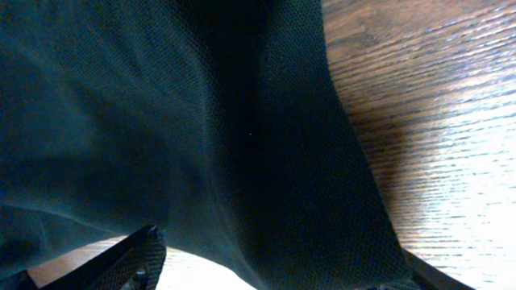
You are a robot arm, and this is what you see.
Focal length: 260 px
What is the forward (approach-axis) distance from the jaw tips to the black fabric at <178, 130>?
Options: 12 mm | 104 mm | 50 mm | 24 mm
24 mm
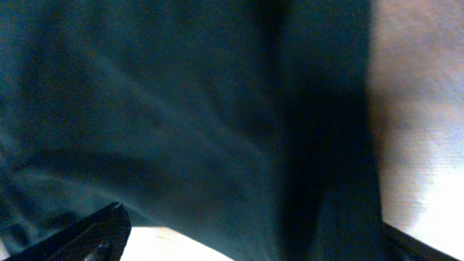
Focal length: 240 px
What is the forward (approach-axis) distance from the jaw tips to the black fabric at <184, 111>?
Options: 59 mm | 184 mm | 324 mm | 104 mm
59 mm
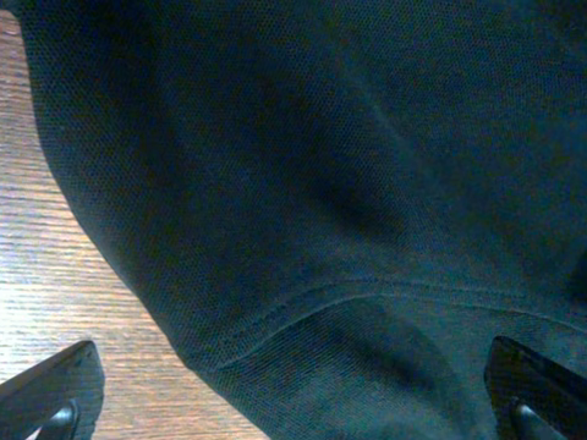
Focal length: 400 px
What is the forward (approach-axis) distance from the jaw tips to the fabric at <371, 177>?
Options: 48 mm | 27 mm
48 mm
